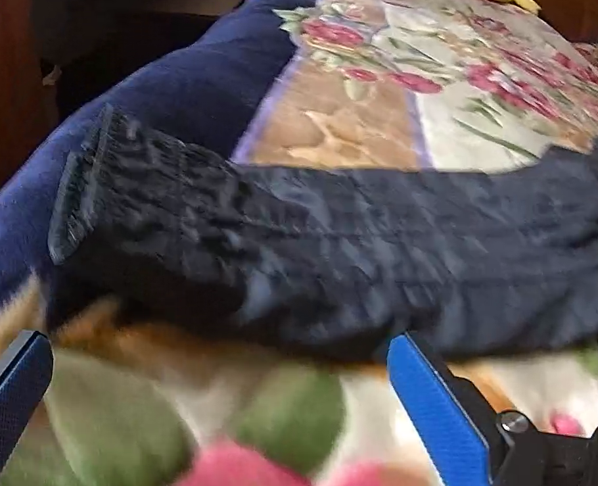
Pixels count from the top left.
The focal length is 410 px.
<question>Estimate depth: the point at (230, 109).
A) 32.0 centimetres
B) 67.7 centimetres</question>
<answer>A</answer>
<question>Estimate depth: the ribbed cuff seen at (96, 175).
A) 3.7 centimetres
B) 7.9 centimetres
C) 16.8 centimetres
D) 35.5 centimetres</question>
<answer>C</answer>
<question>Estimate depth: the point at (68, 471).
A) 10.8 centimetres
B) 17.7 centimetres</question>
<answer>A</answer>
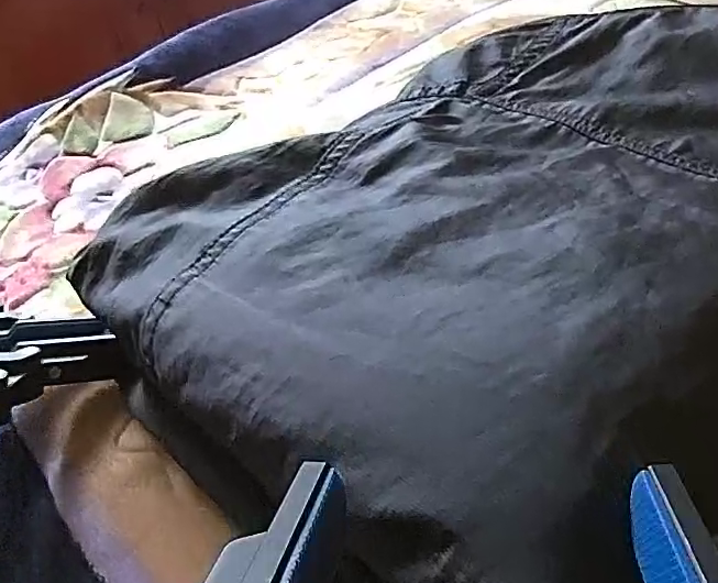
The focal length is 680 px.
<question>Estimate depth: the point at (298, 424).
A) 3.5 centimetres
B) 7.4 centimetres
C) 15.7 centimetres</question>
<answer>C</answer>
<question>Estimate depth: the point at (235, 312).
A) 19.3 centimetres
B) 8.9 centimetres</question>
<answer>A</answer>
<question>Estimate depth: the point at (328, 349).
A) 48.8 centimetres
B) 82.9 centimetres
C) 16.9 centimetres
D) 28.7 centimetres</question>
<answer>C</answer>
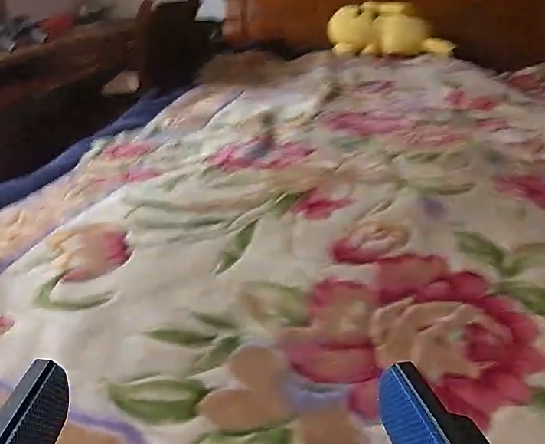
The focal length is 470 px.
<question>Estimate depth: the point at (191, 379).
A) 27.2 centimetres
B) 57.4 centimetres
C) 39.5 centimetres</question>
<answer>C</answer>
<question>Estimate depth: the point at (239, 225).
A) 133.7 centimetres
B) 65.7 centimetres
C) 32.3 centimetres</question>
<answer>B</answer>
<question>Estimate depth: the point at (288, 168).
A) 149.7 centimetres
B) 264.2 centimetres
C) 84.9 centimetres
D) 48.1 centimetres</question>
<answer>C</answer>
